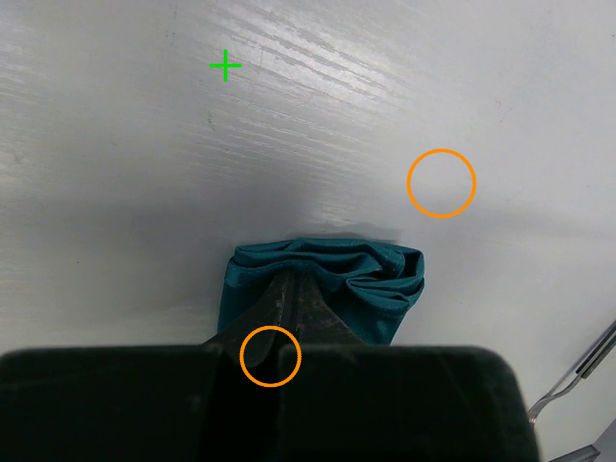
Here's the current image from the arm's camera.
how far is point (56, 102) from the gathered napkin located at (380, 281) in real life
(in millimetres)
122
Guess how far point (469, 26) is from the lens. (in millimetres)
135
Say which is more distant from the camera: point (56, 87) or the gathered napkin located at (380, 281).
gathered napkin located at (380, 281)
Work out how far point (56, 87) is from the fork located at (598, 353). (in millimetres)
468
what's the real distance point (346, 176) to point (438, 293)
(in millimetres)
102
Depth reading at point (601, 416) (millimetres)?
535
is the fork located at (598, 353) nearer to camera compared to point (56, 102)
No
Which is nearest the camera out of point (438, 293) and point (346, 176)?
point (346, 176)
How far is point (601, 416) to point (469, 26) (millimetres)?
633
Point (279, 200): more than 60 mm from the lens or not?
Yes
